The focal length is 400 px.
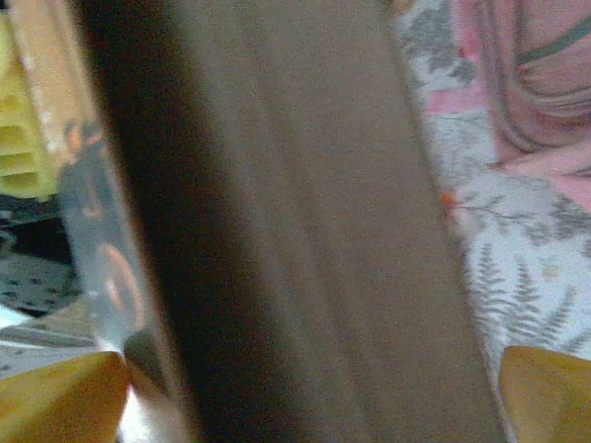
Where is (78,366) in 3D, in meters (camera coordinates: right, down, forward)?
(-0.045, 0.030, 0.083)

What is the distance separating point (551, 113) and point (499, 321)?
0.146 m

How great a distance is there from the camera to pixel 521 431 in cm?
8.3

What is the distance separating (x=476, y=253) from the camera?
0.316m

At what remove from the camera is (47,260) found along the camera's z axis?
0.250 meters

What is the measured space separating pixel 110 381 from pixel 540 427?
0.090m

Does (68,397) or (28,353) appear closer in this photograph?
(68,397)

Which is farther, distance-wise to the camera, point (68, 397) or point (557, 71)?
point (557, 71)

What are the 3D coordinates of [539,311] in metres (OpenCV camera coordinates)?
(0.164, 0.060, 0.258)

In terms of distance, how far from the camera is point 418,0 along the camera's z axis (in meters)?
0.525

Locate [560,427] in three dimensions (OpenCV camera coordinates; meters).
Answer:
(0.049, 0.038, 0.071)

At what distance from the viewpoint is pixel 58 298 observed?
0.271 m

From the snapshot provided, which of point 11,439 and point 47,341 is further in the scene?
point 47,341

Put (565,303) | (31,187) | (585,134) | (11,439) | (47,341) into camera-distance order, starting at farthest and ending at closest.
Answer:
(47,341)
(565,303)
(585,134)
(31,187)
(11,439)

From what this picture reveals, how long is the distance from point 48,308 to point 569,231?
0.359 m

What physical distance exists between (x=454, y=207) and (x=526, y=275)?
3.76 inches

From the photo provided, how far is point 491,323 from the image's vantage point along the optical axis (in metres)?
0.286

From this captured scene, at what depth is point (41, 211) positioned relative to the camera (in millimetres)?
151

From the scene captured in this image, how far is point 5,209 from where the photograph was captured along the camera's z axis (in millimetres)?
141

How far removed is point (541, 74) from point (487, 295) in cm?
16.0

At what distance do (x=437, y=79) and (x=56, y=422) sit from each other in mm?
458

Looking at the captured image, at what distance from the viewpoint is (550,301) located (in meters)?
0.254

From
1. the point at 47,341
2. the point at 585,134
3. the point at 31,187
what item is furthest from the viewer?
the point at 47,341
